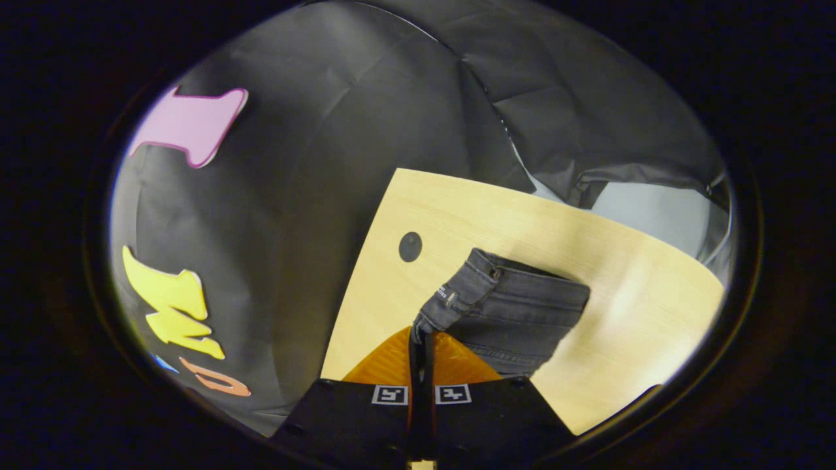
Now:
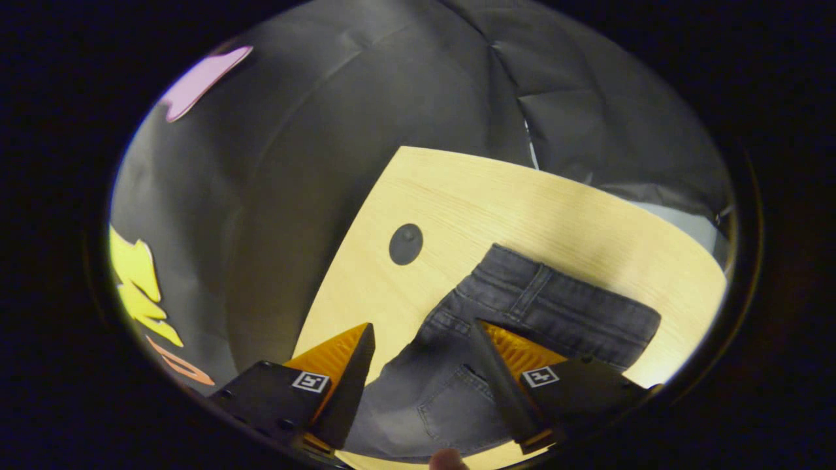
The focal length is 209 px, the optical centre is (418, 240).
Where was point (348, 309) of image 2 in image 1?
[372, 300]
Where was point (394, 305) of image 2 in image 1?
[409, 292]
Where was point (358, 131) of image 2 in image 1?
[361, 160]
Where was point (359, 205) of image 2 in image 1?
[370, 219]
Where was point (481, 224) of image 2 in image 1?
[466, 231]
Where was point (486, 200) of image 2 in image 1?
[463, 211]
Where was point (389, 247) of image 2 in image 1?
[398, 249]
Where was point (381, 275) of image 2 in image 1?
[395, 270]
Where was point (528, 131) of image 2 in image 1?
[507, 131]
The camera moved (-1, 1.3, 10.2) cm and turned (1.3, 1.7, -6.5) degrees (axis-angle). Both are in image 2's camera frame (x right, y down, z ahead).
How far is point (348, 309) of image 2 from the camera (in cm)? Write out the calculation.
In image 1: (372, 300)
Lens distortion: too large to triangulate
Estimated depth ≈ 31.6 cm
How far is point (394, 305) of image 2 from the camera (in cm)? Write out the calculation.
In image 1: (409, 292)
Lens distortion: too large to triangulate
Estimated depth ≈ 25.7 cm
